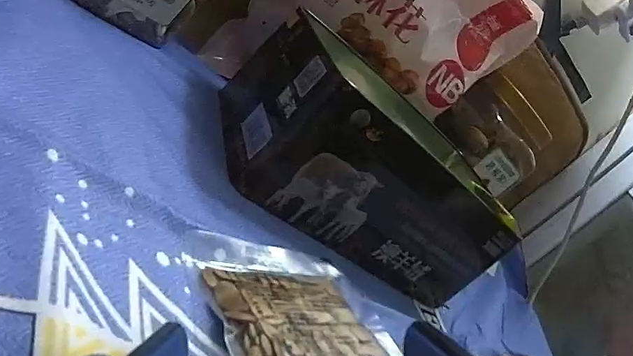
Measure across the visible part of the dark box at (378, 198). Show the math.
Physical size ≈ 22.4 cm
Endpoints: (244, 68), (467, 285)
Apparent size = sqrt((467 - 244)^2 + (285 - 68)^2) = 311 px
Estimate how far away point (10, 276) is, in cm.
13.0
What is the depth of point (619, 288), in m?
0.62
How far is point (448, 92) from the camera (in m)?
0.43
